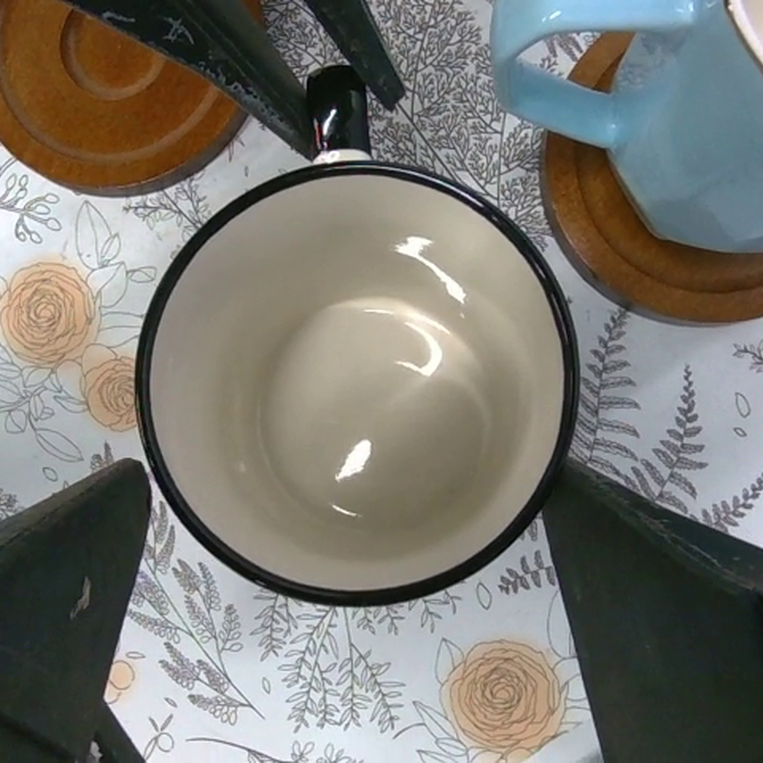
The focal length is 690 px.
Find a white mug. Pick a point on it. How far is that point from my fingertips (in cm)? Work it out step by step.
Where the fingertips would meet: at (343, 474), depth ≈ 14.9 cm
White mug: at (356, 380), depth ≈ 16.1 cm
Forward = object depth − fingertip depth = 16.1 − 14.9 = 1.2 cm
Right of the fingertips ≈ 0.3 cm
Down from the fingertips ≈ -2.0 cm
Total distance = √(forward² + right² + down²) = √(1.2² + 0.3² + (-2.0)²) = 2.4 cm
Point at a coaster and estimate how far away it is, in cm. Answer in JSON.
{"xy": [693, 285], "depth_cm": 22.3}
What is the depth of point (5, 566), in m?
0.089
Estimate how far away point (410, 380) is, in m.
0.159
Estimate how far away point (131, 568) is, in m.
0.138
